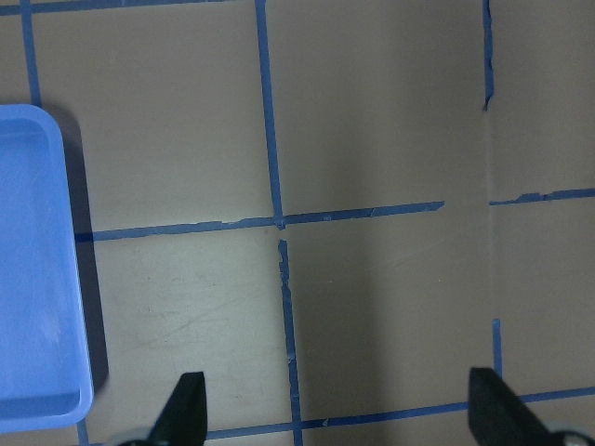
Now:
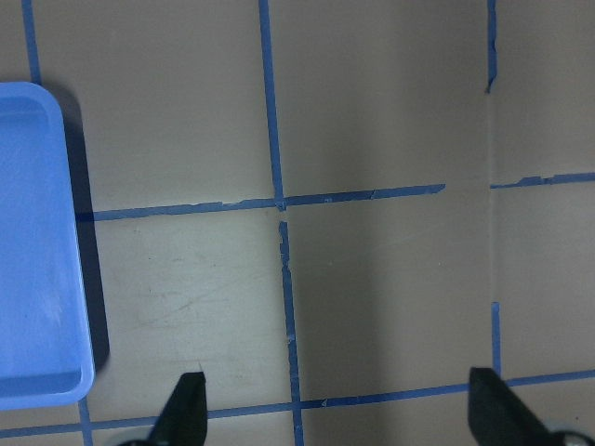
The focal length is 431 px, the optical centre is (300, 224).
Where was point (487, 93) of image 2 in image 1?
[485, 110]
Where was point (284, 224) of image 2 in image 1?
[284, 242]
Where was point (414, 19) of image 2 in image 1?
[410, 38]
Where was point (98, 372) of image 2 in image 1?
[96, 393]
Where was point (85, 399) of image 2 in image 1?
[84, 421]
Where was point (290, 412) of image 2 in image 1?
[290, 432]
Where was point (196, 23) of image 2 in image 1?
[195, 45]
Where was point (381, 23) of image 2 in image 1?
[378, 43]
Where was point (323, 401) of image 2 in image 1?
[324, 421]
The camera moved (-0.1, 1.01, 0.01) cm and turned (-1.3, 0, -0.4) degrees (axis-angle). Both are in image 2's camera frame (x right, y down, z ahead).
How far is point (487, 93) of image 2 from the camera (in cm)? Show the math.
In image 1: (485, 110)
Lens distortion: small
With the camera's turn undone = (485, 110) rotated by (1.3, 0, 0.4) degrees = (487, 101)
Disparity in y = 101 − 93 = 8 px, too small to triangulate
Estimated depth ≈ 47.5 cm
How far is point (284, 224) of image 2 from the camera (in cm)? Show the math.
In image 1: (284, 242)
Lens distortion: small
With the camera's turn undone = (284, 242) rotated by (1.3, 0, 0.4) degrees = (284, 232)
Disparity in y = 232 − 224 = 8 px, too small to triangulate
Estimated depth ≈ 47.8 cm
